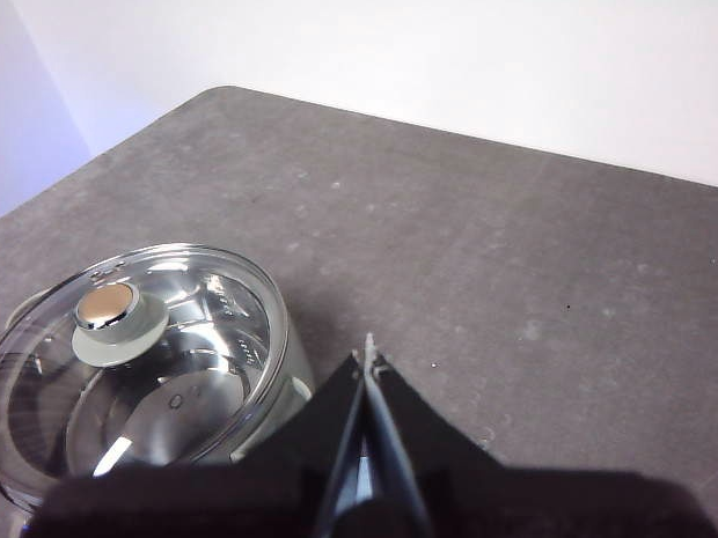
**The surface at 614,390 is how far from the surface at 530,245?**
about 0.207 metres

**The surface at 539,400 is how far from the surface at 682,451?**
about 0.121 metres

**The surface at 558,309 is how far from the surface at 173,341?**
about 0.402 metres

